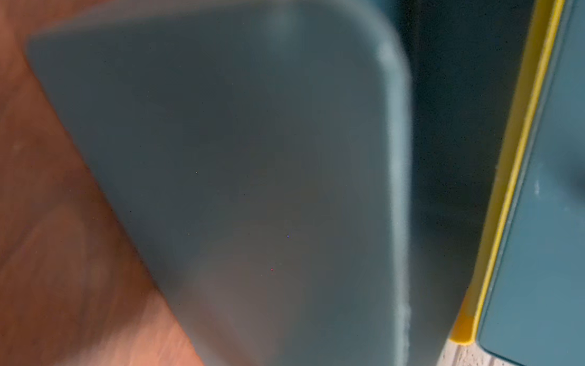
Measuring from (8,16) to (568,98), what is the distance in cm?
14.1

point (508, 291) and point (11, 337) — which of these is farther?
point (508, 291)

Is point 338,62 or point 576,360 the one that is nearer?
point 338,62

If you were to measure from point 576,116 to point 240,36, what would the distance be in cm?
11.6

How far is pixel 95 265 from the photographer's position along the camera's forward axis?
80mm

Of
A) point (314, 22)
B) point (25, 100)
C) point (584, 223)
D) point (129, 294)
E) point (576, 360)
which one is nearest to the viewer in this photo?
point (314, 22)

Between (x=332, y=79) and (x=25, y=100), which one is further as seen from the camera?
(x=25, y=100)

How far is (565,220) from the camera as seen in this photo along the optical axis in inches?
5.18

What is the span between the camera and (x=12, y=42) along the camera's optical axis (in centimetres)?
6.2

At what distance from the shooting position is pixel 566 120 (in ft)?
0.39

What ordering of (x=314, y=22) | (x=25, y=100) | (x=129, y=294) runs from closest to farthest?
(x=314, y=22)
(x=25, y=100)
(x=129, y=294)

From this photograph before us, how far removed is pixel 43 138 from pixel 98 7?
0.088 ft

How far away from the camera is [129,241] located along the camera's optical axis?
0.09m

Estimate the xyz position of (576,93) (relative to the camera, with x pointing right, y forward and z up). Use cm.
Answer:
(8.1, 11.4, 2.3)

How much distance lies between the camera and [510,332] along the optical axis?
0.17 m

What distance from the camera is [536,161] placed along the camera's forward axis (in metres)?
0.13

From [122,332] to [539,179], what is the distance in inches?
5.55

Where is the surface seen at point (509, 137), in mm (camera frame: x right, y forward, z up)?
(71, 128, 13)

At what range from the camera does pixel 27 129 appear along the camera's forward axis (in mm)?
65

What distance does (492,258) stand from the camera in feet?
0.50

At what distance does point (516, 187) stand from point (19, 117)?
0.15 metres

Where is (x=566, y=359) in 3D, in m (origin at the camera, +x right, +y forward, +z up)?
(0.117, 0.157, -0.072)
